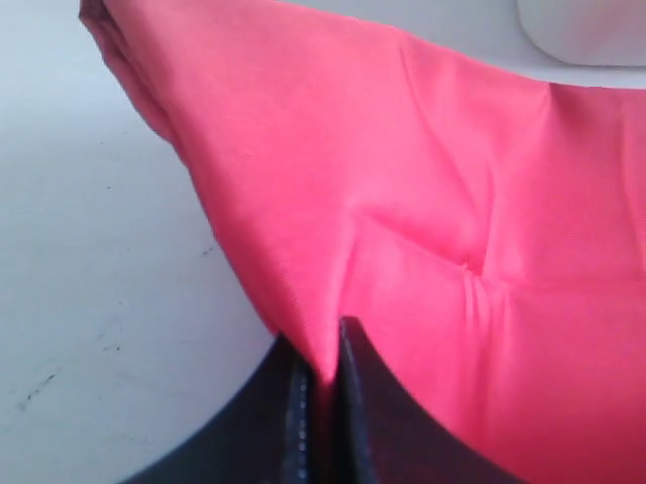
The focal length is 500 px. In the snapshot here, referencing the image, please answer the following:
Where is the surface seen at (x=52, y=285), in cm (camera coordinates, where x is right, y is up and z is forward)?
(-16.0, -3.9, 29.9)

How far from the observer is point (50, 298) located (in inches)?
11.66

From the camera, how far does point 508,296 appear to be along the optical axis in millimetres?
305

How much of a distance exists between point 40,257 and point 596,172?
0.361 m

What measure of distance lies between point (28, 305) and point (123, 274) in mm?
55

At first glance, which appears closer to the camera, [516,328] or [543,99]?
[516,328]

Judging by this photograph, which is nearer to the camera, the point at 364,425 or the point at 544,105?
the point at 364,425

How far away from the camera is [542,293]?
0.306 meters

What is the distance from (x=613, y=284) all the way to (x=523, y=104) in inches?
5.18

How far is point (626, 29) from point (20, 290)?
40.9cm

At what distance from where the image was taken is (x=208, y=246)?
313 mm

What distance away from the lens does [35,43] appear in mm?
358

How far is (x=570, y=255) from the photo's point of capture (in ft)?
1.039

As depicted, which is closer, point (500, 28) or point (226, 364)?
point (226, 364)

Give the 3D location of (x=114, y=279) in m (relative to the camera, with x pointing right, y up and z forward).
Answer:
(-0.125, -0.036, 0.302)

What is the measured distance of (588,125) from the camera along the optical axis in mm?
351

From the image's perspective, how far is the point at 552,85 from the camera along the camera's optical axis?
0.361m

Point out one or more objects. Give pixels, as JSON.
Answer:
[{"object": "red cloth", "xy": [454, 202]}]
